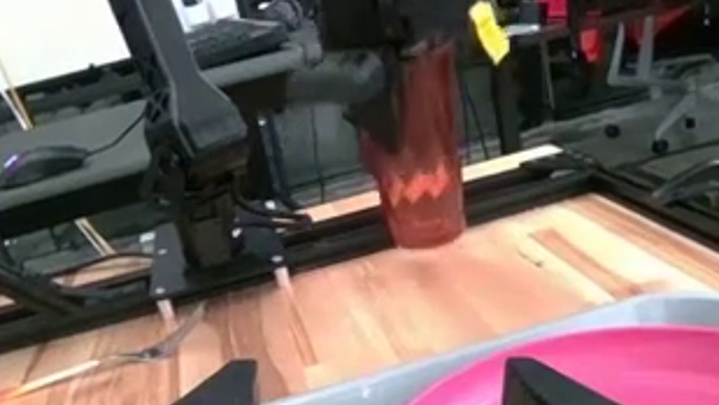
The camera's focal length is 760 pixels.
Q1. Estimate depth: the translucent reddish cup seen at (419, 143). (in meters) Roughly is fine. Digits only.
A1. 0.58

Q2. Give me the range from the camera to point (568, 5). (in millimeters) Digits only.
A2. 2380

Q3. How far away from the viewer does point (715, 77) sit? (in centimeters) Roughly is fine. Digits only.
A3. 359

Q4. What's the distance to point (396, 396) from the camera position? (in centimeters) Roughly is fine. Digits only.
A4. 45

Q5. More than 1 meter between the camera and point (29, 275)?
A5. nope

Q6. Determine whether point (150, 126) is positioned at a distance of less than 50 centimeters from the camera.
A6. nope

